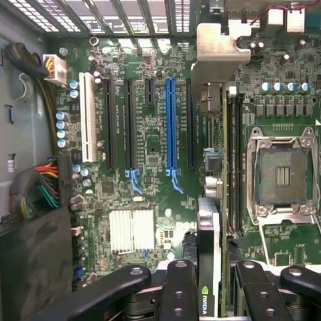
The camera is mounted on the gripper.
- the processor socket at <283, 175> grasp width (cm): 7.5
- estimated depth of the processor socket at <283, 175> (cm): 27.7
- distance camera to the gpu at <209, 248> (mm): 130
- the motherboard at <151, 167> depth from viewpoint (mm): 272
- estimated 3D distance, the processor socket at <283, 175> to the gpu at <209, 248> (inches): 6.8
